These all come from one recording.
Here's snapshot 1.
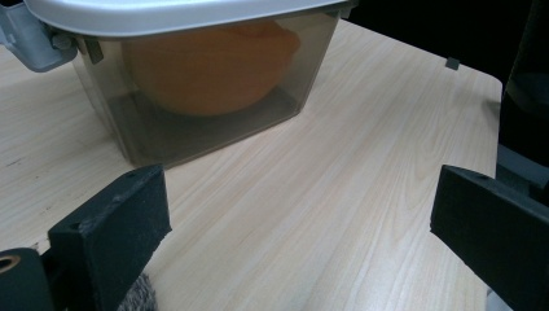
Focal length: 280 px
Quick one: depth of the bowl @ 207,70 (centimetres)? About 19.4 cm.
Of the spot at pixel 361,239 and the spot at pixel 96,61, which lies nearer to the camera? The spot at pixel 96,61.
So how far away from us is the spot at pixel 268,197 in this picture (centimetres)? I'd estimate 23.3 cm.
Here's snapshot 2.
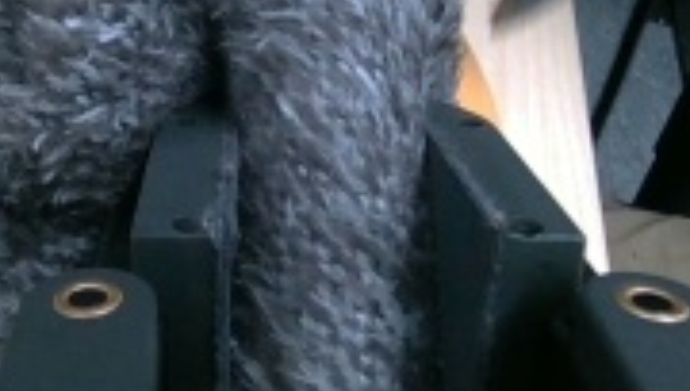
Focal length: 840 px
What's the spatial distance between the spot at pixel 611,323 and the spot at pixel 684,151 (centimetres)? About 51.5 cm, straight-line.
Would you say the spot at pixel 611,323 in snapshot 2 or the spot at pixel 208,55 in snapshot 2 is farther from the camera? My answer is the spot at pixel 208,55 in snapshot 2.
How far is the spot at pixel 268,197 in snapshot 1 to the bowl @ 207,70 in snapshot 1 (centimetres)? About 10.9 cm, straight-line.
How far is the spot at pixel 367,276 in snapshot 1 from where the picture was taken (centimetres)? About 19.7 cm.
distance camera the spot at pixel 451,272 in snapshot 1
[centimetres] Approximately 20.8 cm.
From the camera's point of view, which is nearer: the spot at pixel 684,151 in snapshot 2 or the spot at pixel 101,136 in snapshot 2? The spot at pixel 101,136 in snapshot 2 is closest.
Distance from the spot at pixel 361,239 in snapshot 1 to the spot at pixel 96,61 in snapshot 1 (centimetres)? I get 21.0 cm.
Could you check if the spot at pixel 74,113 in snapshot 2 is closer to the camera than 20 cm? yes
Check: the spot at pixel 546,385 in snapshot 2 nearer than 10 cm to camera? yes
